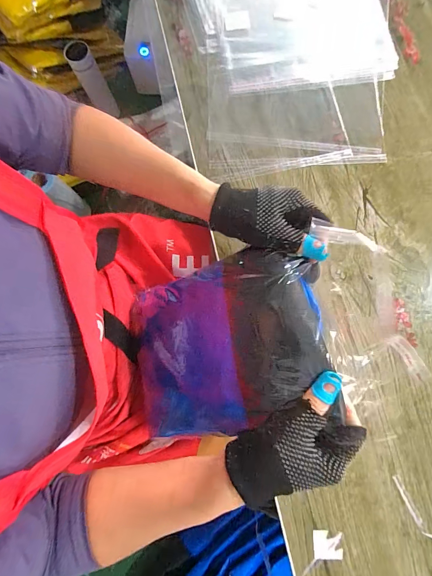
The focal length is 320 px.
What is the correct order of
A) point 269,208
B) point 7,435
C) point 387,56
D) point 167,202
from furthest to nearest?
point 387,56 > point 167,202 > point 269,208 > point 7,435

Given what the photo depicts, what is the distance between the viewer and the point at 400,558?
14.87 inches

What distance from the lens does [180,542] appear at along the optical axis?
739 millimetres

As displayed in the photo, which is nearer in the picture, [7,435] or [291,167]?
[7,435]

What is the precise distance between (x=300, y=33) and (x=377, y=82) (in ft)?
0.478

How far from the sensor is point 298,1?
1.626 ft

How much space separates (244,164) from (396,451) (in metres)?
0.429

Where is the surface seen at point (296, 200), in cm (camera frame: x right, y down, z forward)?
(7.9, -8.7, 30.8)

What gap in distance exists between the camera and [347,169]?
455 mm

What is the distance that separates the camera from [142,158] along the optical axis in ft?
1.055

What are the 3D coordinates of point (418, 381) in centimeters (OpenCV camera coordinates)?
(25.6, 11.7, 40.2)

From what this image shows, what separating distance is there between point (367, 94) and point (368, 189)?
0.509 feet

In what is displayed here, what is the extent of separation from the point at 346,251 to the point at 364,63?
0.973 ft

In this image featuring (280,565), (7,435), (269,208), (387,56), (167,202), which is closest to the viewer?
(7,435)

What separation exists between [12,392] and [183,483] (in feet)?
0.537

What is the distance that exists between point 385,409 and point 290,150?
37.6cm

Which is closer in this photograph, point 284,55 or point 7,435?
point 7,435

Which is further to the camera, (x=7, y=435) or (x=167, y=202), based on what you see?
(x=167, y=202)

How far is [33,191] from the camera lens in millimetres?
235

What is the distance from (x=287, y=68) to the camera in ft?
1.575

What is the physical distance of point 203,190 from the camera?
311 mm

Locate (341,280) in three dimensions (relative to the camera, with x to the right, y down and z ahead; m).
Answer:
(0.170, -0.011, 0.429)

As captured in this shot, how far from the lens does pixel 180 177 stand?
317mm
